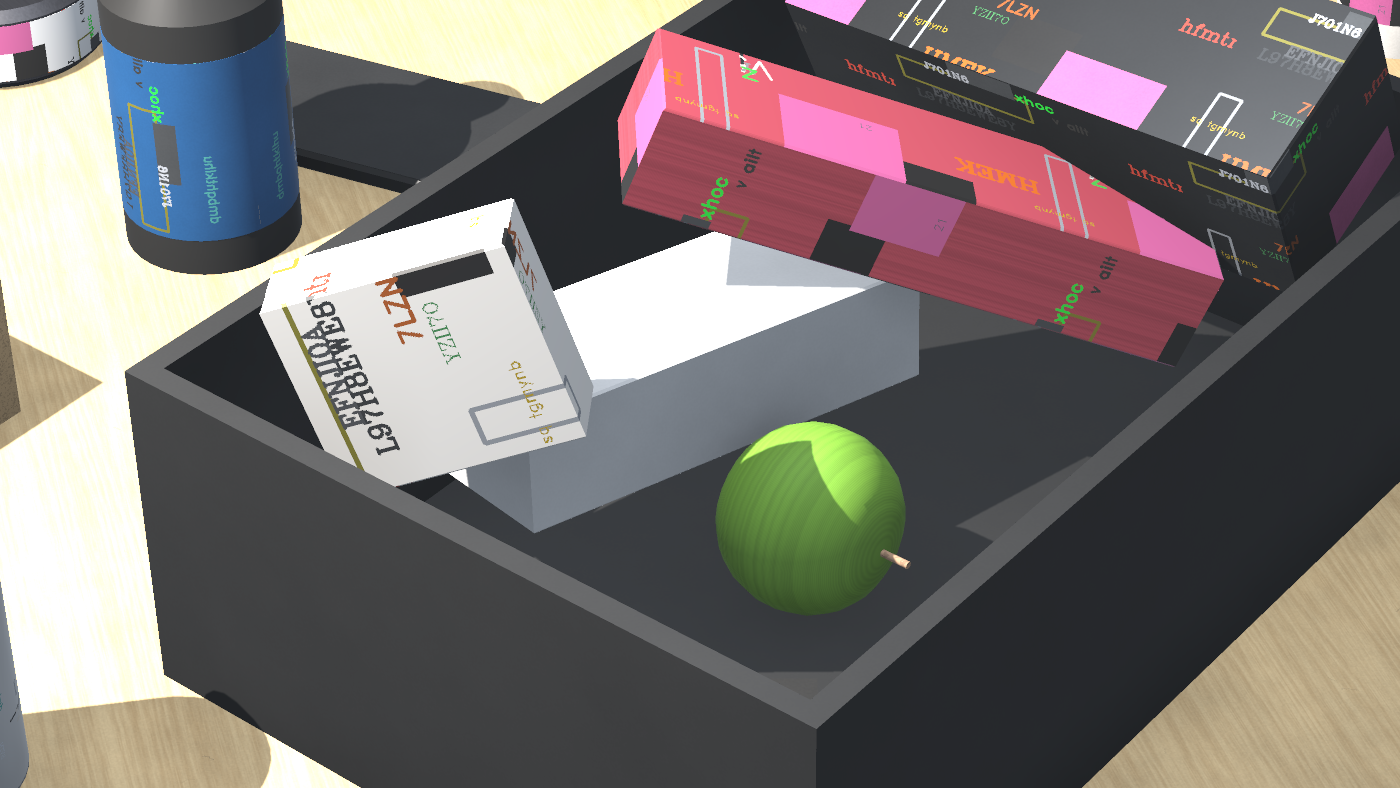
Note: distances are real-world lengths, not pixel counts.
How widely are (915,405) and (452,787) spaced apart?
0.860 ft

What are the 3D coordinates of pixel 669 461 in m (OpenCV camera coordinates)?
(-0.010, 0.021, 1.135)

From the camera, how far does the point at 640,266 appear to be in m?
1.18

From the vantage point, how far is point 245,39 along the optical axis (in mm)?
1277

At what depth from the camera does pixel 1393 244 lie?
44.70 inches

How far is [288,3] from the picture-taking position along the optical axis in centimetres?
148.6

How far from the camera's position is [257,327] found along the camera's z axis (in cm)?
110.4

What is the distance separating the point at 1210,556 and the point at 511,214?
0.24 meters

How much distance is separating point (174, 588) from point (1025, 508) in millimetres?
288

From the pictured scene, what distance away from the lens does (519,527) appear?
3.935 ft

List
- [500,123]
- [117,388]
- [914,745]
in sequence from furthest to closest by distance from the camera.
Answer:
[500,123] > [117,388] > [914,745]

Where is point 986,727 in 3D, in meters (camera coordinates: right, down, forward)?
(0.082, 0.095, 1.026)

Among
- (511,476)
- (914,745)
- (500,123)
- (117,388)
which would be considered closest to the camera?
(914,745)

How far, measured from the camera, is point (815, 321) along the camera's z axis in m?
1.15

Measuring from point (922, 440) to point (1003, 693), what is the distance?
22.0 cm

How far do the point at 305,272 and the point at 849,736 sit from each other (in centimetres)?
22.8

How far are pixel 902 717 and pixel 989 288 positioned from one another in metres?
0.22

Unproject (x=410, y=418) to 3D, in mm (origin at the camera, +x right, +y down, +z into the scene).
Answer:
(-86, 7, 1070)

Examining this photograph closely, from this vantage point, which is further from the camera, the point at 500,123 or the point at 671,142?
the point at 500,123

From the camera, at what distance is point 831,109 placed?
3.784 ft

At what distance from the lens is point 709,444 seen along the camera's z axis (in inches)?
45.02

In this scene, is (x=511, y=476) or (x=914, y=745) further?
(x=511, y=476)
